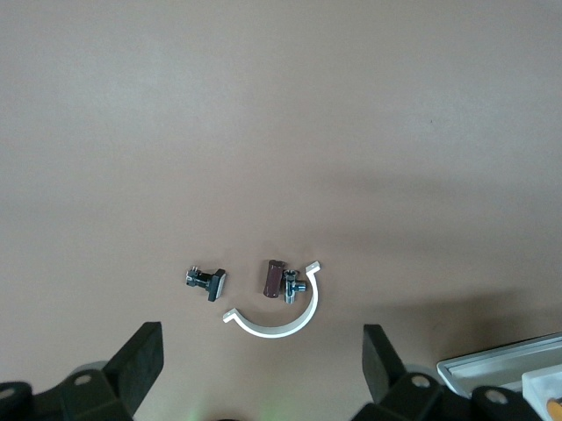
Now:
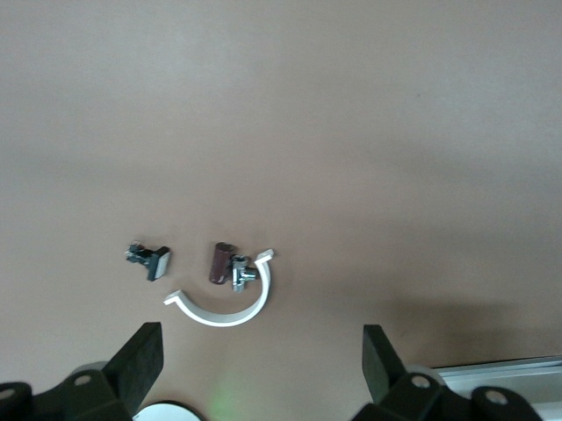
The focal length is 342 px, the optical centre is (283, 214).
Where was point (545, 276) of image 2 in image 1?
[548, 262]
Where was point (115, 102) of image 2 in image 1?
[176, 145]
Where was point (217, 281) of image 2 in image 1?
[272, 295]
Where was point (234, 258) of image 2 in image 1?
[285, 272]
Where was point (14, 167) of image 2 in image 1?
[82, 209]
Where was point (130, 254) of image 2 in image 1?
[190, 279]
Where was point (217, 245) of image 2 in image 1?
[270, 262]
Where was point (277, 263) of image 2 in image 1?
[322, 274]
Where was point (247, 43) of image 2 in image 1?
[289, 89]
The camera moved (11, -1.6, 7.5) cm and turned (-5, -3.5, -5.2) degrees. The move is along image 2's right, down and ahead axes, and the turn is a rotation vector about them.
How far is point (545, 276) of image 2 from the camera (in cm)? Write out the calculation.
Same point in image 1: (548, 262)
Lens distortion: small
Corrected for the turn = (548, 262) rotated by (5, 3.5, 5.2) degrees = (575, 259)
Parallax in x = 575 - 545 = 30 px
Pixels from centre = 575 - 283 = 292 px
Depth = (focal length * move right - pixels from centre * move ahead) / parallax = (342 * 11 - 292 * 7.5) / 30 = (3762 - 2190) / 30 = 1572 / 30 = 52.4 cm
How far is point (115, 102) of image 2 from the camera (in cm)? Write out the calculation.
Same point in image 1: (176, 145)
Lens distortion: small
Corrected for the turn = (176, 145) rotated by (5, 3.5, 5.2) degrees = (204, 106)
Parallax in x = 204 - 115 = 89 px
Pixels from centre = 204 - 283 = -79 px
Depth = (focal length * move right - pixels from centre * move ahead) / parallax = (342 * 11 - (-79) * 7.5) / 89 = (3762 - (-592.5)) / 89 = 4354.5 / 89 = 48.9 cm
